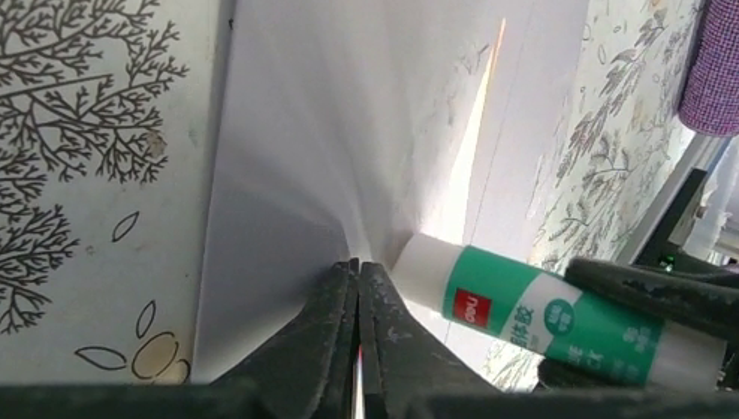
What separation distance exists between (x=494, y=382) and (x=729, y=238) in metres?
0.607

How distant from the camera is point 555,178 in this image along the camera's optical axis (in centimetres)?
25.1

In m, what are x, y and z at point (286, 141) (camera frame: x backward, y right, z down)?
(-0.121, -0.016, -0.013)

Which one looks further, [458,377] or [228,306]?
[228,306]

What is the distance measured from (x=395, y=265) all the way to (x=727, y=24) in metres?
0.273

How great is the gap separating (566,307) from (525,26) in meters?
0.084

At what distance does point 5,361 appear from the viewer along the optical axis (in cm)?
9.3

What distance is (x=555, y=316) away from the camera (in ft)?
0.470

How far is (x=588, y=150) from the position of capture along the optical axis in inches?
10.76

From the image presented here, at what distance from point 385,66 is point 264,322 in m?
0.060

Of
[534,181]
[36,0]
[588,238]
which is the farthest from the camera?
[588,238]

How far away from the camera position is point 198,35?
0.320 ft

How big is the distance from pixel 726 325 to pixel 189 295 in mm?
98

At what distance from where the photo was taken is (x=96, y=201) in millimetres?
95

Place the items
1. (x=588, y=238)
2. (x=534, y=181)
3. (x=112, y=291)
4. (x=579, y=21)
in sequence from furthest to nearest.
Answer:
(x=588, y=238) → (x=534, y=181) → (x=579, y=21) → (x=112, y=291)

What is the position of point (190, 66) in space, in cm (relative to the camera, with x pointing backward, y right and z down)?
(-9.9, -2.8, -2.2)

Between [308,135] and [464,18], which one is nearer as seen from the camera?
[308,135]

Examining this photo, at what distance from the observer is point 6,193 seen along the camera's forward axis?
0.084 metres

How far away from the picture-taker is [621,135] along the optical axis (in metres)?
0.303

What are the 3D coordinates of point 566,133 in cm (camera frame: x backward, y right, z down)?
(-24.4, 7.5, -2.9)

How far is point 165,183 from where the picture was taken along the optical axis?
103mm

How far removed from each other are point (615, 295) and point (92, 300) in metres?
0.103

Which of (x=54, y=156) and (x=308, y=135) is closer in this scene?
(x=54, y=156)
